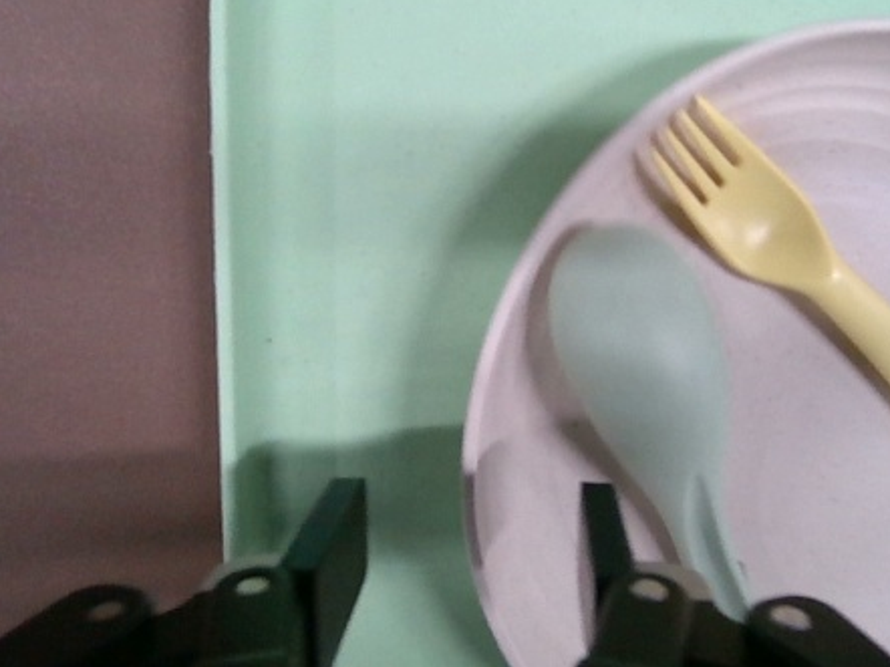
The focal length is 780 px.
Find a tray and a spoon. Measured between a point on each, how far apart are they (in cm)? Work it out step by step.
Tray: pixel (435, 29), depth: about 17.2 cm
Spoon: pixel (631, 321), depth: about 17.6 cm
Gap in the image plane: about 7.8 cm
Depth gap = 17.6 - 17.2 = 0.4 cm
Total distance = sqrt(gap in the image plane^2 + depth gap^2) = sqrt(7.8^2 + 0.4^2) = 7.8 cm
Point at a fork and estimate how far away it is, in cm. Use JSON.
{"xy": [739, 200], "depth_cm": 18.6}
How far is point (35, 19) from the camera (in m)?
0.15
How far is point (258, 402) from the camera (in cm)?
17.4
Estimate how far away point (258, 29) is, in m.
0.16
